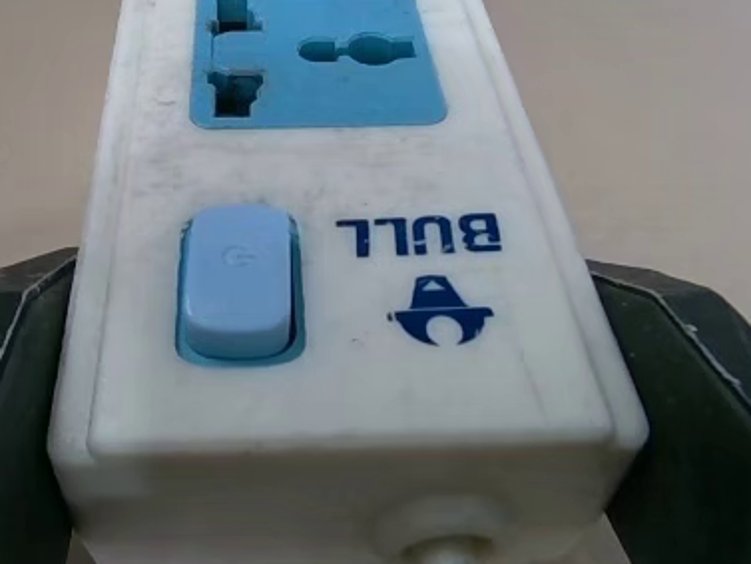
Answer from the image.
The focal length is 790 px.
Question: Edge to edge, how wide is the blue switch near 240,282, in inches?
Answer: Roughly 0.4 in.

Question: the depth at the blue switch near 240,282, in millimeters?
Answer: I'd say 72 mm.

